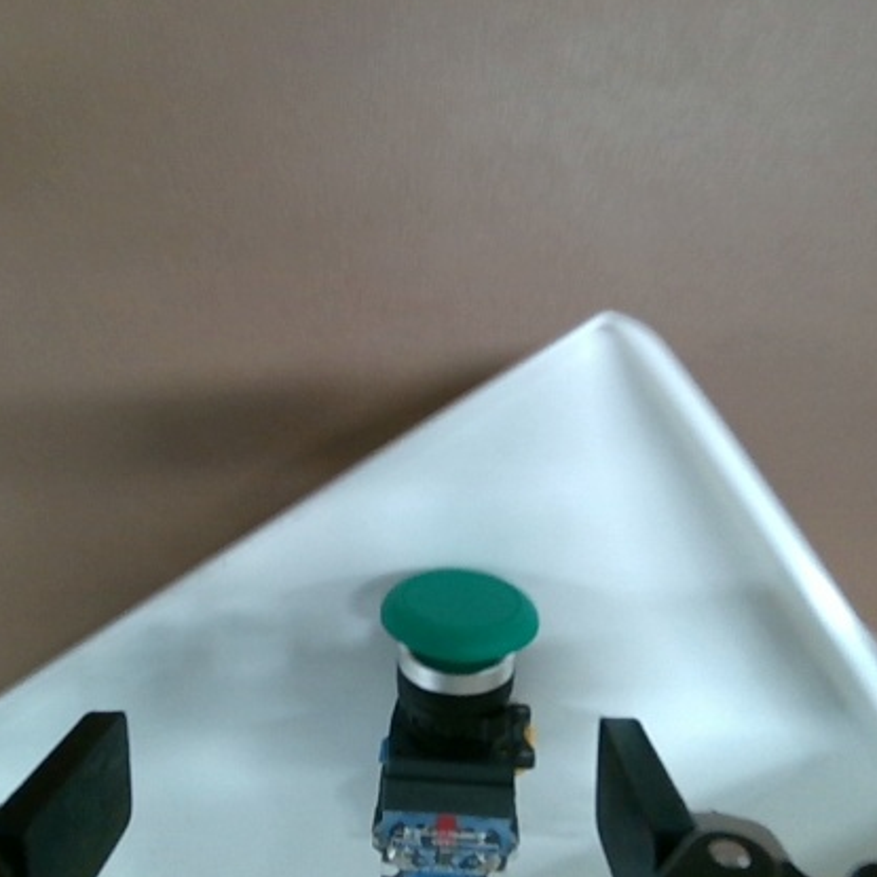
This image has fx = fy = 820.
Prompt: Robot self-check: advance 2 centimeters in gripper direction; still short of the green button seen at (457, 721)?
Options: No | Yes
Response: Yes

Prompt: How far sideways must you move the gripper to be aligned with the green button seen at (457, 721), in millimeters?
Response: 19 millimeters to the right.

